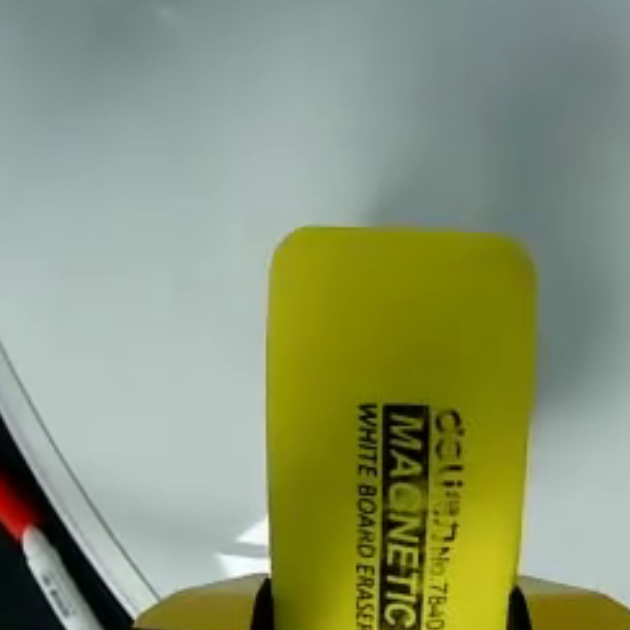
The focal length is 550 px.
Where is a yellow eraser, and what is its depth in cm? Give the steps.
Location: (404, 329)
Opposite edges: (269, 487), (522, 487)
Size in pixels = 522 − 269 = 253 px
Physical size ≈ 4.3 cm
Depth = focal length × physical size ÷ size in pixels = 550 × 4.3 ÷ 253 = 9.3 cm
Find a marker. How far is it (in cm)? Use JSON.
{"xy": [6, 504], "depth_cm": 18.1}
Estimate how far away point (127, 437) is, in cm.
18.4
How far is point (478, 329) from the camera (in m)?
0.092
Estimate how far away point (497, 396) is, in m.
0.091
